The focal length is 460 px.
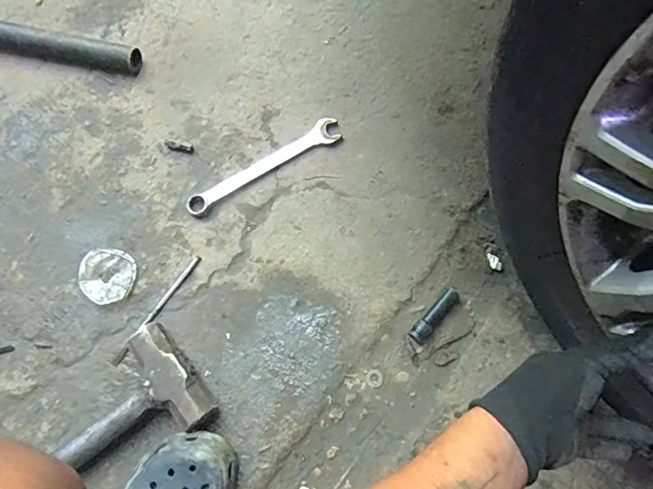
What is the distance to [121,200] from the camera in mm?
606

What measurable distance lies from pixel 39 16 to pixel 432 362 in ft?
2.522

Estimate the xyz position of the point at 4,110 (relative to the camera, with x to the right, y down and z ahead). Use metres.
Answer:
(-0.467, -0.194, 0.648)

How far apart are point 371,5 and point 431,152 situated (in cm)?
24.6

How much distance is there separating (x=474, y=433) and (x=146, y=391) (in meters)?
0.359

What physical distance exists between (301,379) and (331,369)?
0.123ft

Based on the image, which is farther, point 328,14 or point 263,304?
point 328,14

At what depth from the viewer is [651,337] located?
0.338 meters

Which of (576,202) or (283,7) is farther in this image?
(283,7)

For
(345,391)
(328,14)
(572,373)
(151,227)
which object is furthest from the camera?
(328,14)

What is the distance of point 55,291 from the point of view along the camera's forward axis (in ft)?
1.893

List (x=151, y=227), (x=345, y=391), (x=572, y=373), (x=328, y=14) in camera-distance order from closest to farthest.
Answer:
1. (x=572, y=373)
2. (x=345, y=391)
3. (x=151, y=227)
4. (x=328, y=14)

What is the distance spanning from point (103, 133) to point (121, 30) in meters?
0.166

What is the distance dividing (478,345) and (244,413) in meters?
0.286

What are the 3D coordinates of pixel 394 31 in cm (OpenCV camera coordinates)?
(9.8, -30.7, 65.5)

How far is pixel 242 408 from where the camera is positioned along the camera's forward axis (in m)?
0.538

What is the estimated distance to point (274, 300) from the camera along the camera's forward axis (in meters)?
0.569

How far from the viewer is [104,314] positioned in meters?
0.567

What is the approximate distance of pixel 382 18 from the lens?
660mm

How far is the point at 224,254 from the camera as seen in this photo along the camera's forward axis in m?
0.586

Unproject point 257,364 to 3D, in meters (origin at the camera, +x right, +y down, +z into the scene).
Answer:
(-0.084, 0.144, 0.549)

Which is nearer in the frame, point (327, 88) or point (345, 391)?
point (345, 391)

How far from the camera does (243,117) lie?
62.9 cm
